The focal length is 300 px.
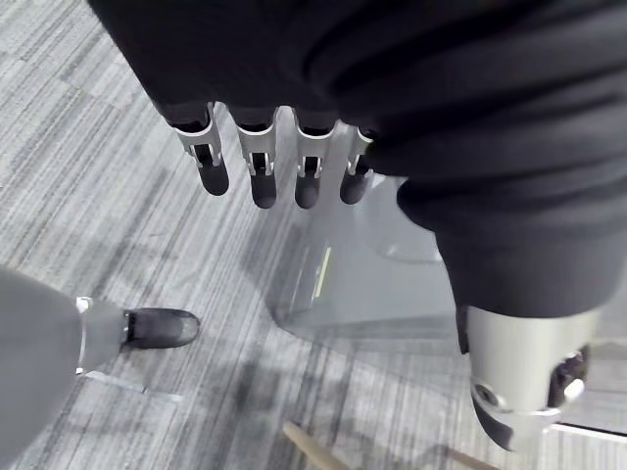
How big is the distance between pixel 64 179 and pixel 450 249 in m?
0.663

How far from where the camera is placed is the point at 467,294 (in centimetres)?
7.3

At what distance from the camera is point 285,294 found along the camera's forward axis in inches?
23.78

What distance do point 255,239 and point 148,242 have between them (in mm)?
191

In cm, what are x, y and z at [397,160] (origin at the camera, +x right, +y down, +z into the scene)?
(1.6, -1.7, 6.1)

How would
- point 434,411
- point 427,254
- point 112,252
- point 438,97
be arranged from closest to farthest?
point 438,97
point 427,254
point 112,252
point 434,411

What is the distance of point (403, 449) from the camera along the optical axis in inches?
24.56

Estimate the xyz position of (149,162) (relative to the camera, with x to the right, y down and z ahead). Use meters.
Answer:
(-0.331, -0.159, 0.570)

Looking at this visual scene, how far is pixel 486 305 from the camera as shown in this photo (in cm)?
7.2

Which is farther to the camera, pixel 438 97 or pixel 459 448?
pixel 459 448

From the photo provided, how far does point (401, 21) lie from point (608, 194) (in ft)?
0.140

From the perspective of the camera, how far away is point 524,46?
0.121 ft

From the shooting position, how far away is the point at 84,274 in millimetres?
492

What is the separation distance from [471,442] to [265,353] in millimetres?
541

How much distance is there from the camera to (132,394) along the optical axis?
47.8 centimetres

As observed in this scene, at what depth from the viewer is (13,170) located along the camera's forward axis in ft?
1.610

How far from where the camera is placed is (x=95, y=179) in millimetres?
531

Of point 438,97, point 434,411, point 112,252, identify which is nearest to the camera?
point 438,97

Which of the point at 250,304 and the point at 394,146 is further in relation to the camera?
the point at 250,304

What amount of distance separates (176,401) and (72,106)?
0.566 m

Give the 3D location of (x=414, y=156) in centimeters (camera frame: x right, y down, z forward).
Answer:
(1.8, -1.7, 5.7)

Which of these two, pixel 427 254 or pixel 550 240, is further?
pixel 427 254

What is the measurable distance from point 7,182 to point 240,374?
19.95 inches
